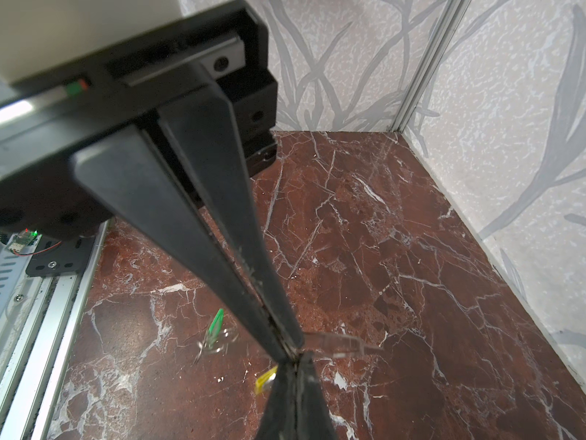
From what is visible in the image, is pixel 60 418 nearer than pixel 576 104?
Yes

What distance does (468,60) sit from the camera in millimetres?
562

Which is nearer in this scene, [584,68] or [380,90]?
[584,68]

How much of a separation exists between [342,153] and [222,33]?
581 mm

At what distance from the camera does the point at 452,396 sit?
1.124 feet

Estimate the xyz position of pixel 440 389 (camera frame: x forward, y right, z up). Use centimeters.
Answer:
(34.5, 20.6, -22.2)

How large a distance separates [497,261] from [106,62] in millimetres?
672

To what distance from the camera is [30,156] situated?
0.198 feet

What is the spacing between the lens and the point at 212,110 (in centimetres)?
7.2

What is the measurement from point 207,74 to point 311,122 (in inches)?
27.45

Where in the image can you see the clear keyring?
(333, 341)

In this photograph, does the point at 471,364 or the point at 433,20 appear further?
the point at 433,20

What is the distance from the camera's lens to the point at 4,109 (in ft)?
0.207

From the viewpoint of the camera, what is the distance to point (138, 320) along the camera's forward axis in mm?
342

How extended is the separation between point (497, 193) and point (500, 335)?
27.1cm

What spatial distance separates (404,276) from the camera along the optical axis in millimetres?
446

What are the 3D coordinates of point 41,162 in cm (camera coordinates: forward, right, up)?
(6.1, -6.2, 1.3)

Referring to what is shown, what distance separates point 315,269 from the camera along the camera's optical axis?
1.405ft
